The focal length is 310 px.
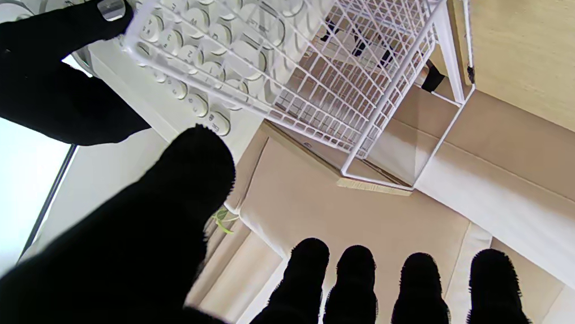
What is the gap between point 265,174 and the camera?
530mm

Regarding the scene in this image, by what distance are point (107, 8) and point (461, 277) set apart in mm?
490

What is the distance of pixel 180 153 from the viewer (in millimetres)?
77

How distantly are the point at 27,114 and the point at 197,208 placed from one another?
22.3 centimetres

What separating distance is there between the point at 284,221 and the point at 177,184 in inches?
17.77

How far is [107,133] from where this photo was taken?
0.25 meters

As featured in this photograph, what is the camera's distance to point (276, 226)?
51.1 centimetres

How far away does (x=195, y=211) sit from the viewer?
6.7 cm

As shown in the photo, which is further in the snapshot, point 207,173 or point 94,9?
point 94,9

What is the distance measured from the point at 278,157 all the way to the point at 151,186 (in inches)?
18.23

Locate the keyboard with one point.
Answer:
(200, 28)

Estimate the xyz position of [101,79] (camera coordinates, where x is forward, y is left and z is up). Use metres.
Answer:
(0.244, 0.138, 0.061)

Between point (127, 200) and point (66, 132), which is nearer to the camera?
point (127, 200)

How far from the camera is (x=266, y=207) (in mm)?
519

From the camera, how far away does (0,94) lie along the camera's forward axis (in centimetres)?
20.9

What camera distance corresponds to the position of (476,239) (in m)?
0.41

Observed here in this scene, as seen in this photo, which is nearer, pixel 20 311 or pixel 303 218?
pixel 20 311

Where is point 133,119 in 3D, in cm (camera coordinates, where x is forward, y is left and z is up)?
(25.6, 12.1, 3.3)
